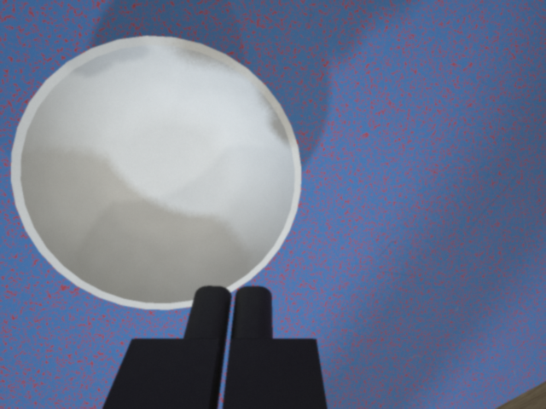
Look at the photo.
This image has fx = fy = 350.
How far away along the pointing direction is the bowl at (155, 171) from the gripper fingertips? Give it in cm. 6.4 centimeters
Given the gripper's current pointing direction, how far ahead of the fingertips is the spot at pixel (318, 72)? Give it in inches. 3.8 inches
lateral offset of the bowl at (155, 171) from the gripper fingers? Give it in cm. 4.1 centimeters left
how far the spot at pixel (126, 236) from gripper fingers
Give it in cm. 7.5 centimeters
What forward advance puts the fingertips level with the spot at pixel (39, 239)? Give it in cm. 2.4 centimeters
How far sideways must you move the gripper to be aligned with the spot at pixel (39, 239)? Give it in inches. 3.0 inches left
